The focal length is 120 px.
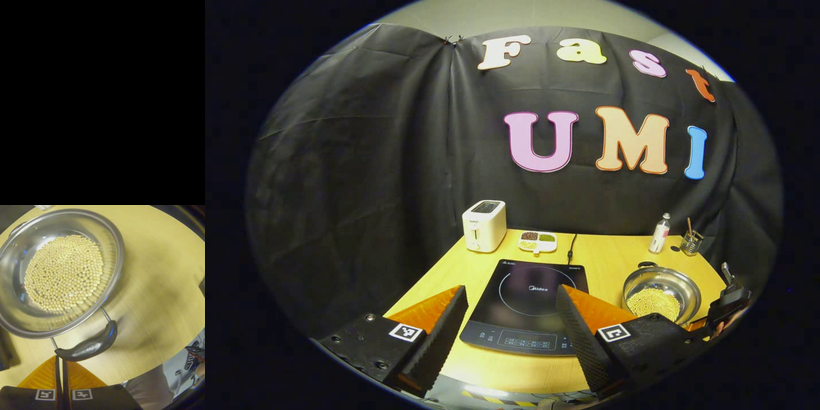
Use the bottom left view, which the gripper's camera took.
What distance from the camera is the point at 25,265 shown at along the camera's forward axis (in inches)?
7.97

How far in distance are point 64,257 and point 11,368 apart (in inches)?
13.30

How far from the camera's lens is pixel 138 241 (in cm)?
19.5

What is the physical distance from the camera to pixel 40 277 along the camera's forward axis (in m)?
0.196

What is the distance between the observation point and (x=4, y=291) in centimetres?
16.9

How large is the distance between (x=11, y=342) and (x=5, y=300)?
127 mm

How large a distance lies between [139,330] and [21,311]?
204mm

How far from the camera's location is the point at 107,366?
0.170m

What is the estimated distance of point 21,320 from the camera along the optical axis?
0.152m

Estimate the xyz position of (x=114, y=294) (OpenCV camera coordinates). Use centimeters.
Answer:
(2.0, -2.3, 18.8)

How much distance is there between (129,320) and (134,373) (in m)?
0.098

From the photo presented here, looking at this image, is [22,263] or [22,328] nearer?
[22,328]

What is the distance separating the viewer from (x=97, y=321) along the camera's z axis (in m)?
0.186

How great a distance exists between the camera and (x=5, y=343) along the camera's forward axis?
0.666ft

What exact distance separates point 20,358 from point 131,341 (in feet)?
0.801

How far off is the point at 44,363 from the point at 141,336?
0.142 m

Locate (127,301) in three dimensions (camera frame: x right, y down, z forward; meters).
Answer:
(0.040, -0.010, 0.183)

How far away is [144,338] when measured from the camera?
170mm

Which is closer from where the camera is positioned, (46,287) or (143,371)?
(143,371)

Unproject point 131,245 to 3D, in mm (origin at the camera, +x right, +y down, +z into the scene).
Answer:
(70, -133, 196)

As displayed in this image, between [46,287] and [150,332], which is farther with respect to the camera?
[46,287]
